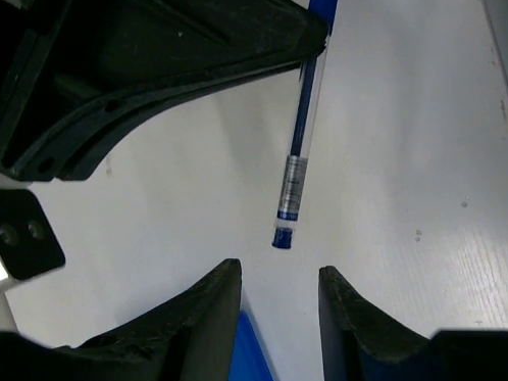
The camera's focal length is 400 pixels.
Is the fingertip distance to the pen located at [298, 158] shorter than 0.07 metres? Yes.
